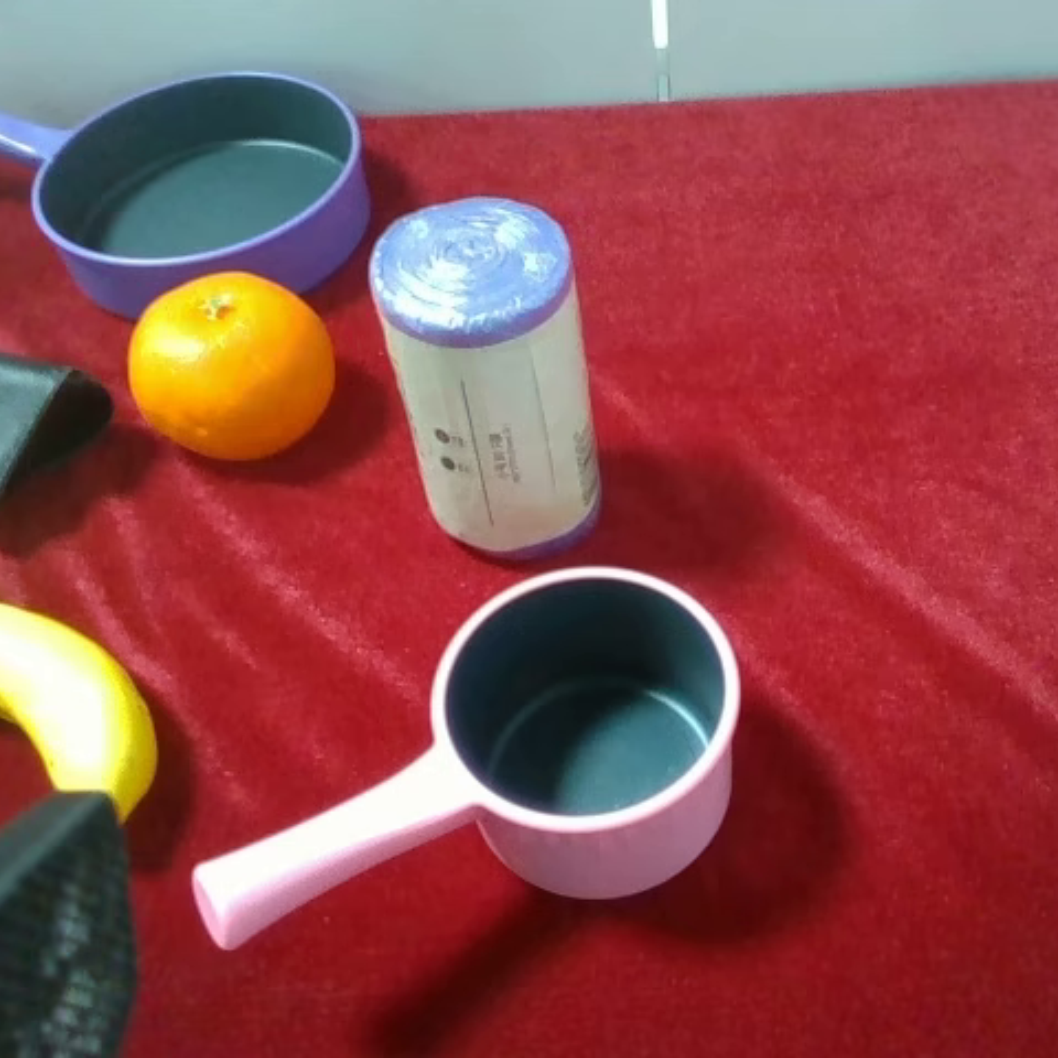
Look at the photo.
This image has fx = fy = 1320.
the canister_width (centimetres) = 6.0
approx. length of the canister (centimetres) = 12.1
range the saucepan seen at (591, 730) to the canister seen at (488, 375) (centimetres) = 11.7
